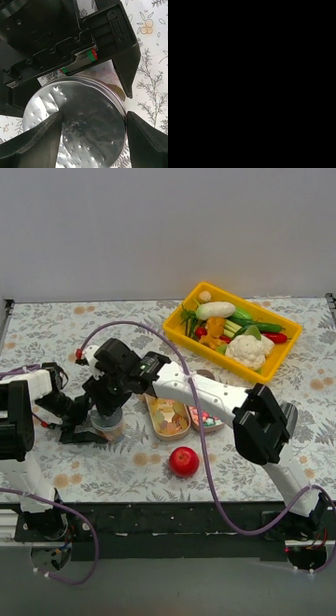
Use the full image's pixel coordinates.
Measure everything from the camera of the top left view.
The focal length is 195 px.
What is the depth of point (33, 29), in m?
0.137
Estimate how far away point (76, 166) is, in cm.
16.2
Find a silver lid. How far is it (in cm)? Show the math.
Position in the image: (85, 133)
Edge pixels: (46, 83), (112, 165)
Size in pixels = √((112 − 46)² + (165 − 83)²) = 105 px
Real size ≈ 8.3 cm
Depth = focal length × real size ÷ size in pixels = 195 × 8.3 ÷ 105 = 15.4 cm
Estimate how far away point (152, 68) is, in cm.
23.3
